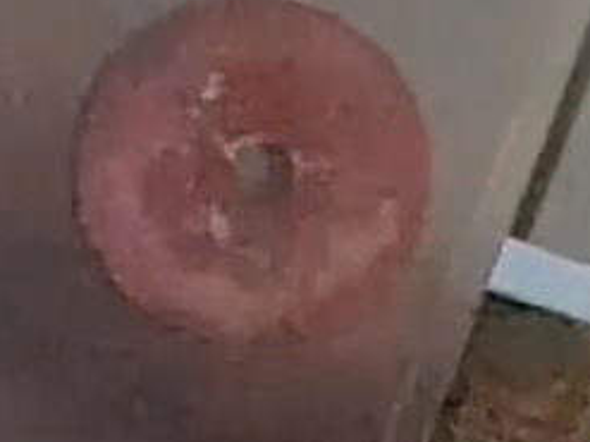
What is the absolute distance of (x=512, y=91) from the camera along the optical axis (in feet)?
1.473

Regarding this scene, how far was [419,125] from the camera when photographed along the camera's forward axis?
447 millimetres

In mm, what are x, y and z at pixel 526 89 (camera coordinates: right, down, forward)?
(63, -36, 450)

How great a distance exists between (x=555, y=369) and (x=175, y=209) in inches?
5.16

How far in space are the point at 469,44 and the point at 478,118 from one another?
20 mm

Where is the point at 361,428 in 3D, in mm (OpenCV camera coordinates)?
(18, 57, 454)

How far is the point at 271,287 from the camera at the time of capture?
17.61 inches

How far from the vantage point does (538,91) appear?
17.74 inches

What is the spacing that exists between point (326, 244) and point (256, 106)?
0.041m

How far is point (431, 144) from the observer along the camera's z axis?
448mm

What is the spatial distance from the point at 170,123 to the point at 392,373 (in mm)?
90

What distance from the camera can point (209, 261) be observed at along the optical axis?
0.445 metres

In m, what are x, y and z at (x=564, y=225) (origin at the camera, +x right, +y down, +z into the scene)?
(0.080, 0.001, 0.487)

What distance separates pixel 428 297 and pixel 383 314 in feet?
0.044

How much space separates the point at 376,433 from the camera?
45.4cm

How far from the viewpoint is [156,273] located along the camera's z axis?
44.3 cm

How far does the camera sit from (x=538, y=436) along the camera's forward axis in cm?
49.5

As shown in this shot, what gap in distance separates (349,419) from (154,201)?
80 mm
